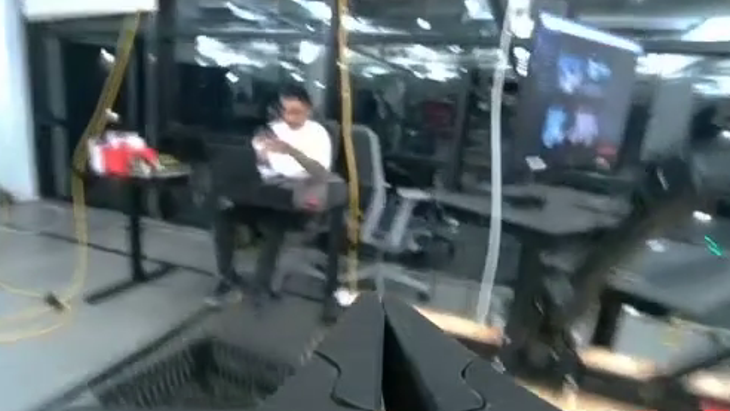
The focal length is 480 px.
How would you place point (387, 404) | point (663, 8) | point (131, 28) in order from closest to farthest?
point (387, 404) < point (663, 8) < point (131, 28)

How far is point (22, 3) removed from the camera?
11.704 ft

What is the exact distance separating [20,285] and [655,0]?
390.5 centimetres

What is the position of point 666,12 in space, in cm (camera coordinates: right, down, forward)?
(171.8, -109.8, 292.0)

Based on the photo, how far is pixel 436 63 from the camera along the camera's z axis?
3184 millimetres

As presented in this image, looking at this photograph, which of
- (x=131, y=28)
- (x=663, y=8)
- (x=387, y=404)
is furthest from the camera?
(x=131, y=28)

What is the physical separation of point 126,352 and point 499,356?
1.823 meters

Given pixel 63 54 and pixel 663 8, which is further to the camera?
pixel 63 54

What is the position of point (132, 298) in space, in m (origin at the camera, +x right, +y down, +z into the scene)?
(-1.226, 0.493, 2.421)

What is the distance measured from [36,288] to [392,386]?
296.1 centimetres

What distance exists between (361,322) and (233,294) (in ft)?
8.595

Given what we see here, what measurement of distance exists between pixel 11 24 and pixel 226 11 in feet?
5.572

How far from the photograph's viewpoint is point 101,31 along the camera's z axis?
3.540 metres

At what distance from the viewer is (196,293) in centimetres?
256.4

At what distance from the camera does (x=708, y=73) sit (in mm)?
2877

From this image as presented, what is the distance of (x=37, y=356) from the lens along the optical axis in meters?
1.887

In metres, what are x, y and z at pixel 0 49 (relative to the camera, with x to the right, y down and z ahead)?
(-2.772, -1.189, 3.482)

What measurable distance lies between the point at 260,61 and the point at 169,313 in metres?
1.934

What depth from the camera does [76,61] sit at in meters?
3.559

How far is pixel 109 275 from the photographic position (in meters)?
2.661

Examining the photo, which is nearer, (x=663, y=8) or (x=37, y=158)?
(x=663, y=8)

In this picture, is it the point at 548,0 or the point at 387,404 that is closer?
the point at 387,404

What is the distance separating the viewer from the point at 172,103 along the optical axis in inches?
140.43
